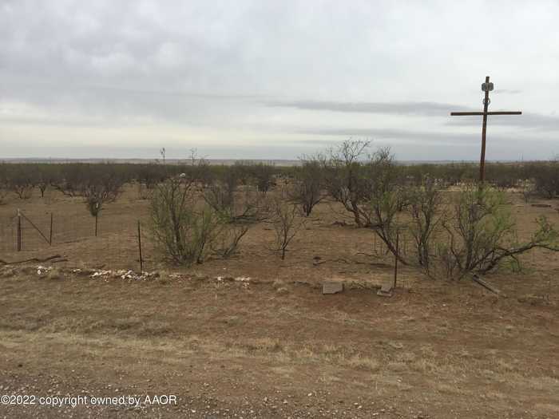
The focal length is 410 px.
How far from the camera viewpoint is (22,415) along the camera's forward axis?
135 inches

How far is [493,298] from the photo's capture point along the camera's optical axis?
22.5 ft

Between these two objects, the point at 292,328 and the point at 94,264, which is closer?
the point at 292,328

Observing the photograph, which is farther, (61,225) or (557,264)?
(61,225)

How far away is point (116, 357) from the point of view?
4.65 metres

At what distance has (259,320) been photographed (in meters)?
6.12

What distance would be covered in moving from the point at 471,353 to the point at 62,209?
77.9 ft

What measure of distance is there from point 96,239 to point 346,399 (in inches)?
460

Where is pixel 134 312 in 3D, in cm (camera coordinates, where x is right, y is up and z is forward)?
(-227, -162, 642)

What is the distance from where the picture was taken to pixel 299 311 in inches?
256

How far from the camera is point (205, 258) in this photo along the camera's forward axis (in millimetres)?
10414

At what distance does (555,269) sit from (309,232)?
7.69m

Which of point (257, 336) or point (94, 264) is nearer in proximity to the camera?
point (257, 336)

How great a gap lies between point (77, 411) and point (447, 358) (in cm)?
391

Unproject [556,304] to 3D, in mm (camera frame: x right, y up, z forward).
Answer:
(4503, -1546, 6664)

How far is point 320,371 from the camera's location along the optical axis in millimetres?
4375

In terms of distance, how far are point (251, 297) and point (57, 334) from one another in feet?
9.89

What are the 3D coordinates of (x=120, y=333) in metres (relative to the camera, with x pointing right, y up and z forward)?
(-2.16, -1.69, 5.58)

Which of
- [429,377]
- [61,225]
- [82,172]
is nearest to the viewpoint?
[429,377]

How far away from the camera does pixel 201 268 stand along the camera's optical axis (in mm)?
9562

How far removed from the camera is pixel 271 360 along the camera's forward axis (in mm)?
4676

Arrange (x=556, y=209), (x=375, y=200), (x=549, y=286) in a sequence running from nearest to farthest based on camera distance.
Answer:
(x=549, y=286)
(x=375, y=200)
(x=556, y=209)

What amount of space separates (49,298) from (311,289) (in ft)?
14.9
